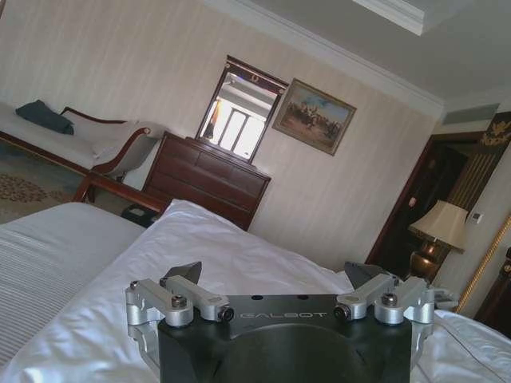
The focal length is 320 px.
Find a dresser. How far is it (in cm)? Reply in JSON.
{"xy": [190, 171], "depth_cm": 317.6}
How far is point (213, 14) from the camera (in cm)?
337.5
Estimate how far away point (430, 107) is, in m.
3.645
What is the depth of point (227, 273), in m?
1.088
